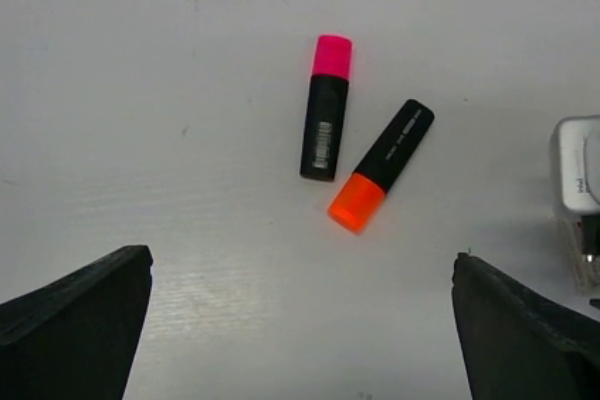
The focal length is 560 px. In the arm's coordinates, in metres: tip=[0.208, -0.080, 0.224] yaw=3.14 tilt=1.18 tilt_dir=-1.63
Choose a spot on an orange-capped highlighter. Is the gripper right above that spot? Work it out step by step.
Orange-capped highlighter: pixel (363, 195)
Where the gripper would land: (265, 324)
Gap right in the picture: about 0.060 m
Gap up in the picture: about 0.083 m
Picture right, in the arm's axes = (cos(yaw), sin(yaw)) = (cos(3.14), sin(3.14)) = (-1.000, 0.002)
Picture up, in the arm's axes = (-sin(yaw), cos(yaw)) = (-0.002, -1.000)
Move = gap right * picture right + gap up * picture up = 0.060 * (-1.000, 0.002) + 0.083 * (-0.002, -1.000) = (-0.060, -0.083) m
New position = tip + move = (0.208, -0.080) + (-0.060, -0.083) = (0.148, -0.163) m
Distance to move = sqrt((-0.060)^2 + (-0.083)^2) = 0.102 m
Lined up (within 0.02 m)? 0.102 >= 0.02, so no
